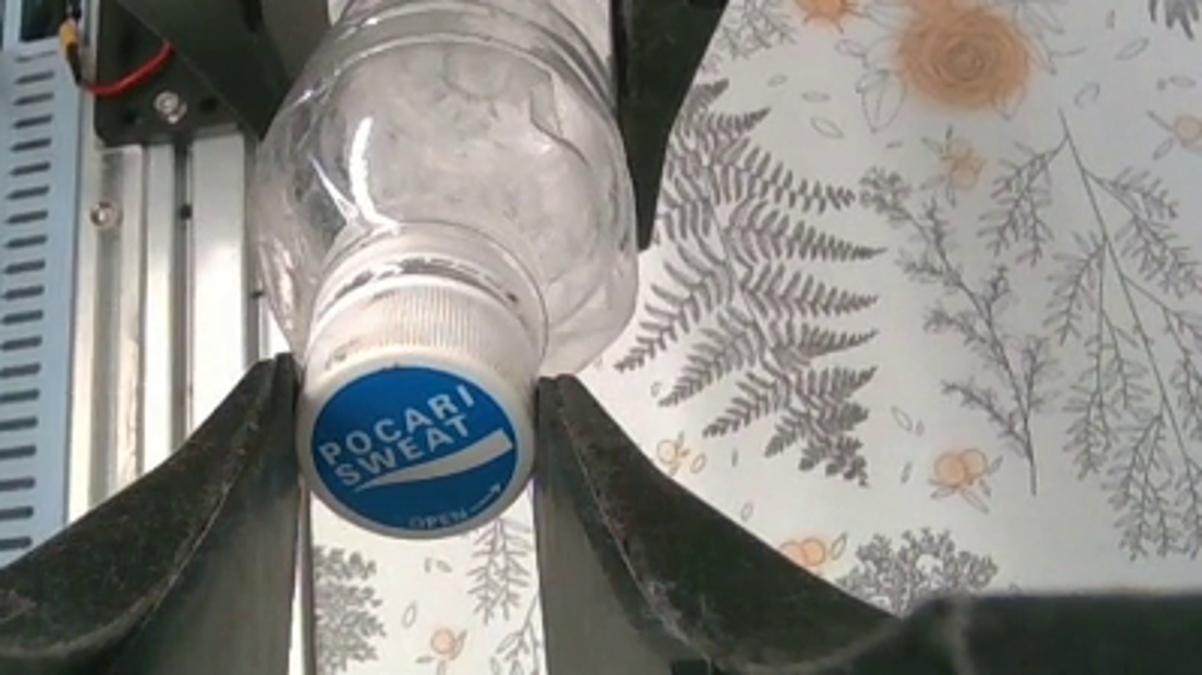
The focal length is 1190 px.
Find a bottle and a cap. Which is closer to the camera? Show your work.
Bottle: pixel (441, 182), depth ≈ 16.9 cm
Cap: pixel (420, 363), depth ≈ 13.4 cm
Comparison: 13.4 < 16.9
Closer to the camera: cap
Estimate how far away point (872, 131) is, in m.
0.43
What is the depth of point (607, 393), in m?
0.42
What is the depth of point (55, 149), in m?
0.50
